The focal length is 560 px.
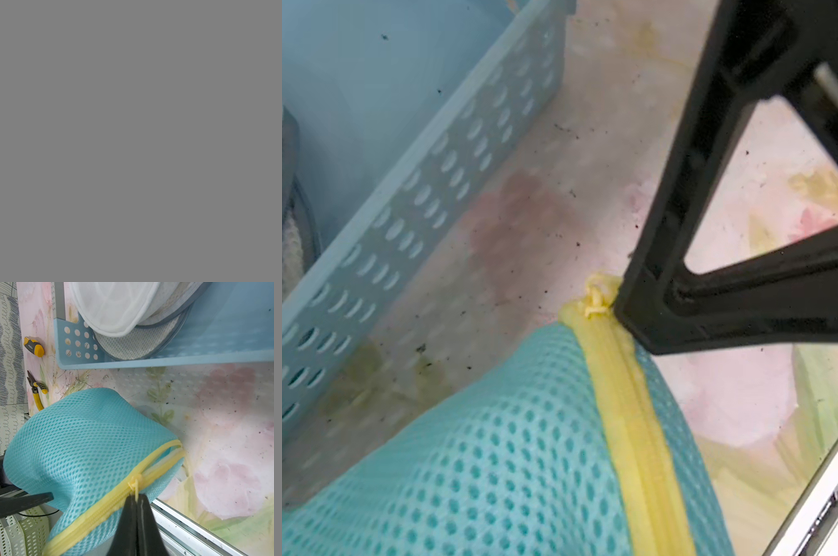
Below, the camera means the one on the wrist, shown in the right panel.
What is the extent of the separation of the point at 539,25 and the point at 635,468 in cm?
16.4

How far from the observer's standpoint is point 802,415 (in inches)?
9.86

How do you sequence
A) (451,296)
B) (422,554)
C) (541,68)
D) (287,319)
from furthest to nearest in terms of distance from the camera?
(451,296) → (541,68) → (287,319) → (422,554)

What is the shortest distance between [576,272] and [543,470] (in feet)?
0.555

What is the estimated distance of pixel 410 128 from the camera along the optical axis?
28.0 centimetres

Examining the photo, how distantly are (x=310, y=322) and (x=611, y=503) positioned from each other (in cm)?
13.4

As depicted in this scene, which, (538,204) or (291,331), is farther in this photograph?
(538,204)

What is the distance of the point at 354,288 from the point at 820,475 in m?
0.212

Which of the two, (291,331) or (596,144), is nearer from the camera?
(291,331)

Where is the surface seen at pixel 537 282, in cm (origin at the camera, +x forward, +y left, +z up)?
(26.8, 0.8, -0.3)

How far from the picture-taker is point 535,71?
0.240 m

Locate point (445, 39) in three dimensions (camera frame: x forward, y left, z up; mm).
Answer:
(289, 49, 102)

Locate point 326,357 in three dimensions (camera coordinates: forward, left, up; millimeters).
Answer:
(232, 84, -29)

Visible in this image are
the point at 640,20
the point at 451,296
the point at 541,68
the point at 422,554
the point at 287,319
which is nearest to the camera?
the point at 422,554

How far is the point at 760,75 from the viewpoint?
77mm

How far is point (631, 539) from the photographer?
0.303 ft

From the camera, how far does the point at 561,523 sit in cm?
9.8

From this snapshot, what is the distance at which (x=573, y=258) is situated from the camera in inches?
10.58

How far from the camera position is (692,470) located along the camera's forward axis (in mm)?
100

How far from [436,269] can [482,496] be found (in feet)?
0.584

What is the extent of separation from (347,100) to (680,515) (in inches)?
9.79

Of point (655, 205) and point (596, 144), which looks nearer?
point (655, 205)

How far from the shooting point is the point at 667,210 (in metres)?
0.104
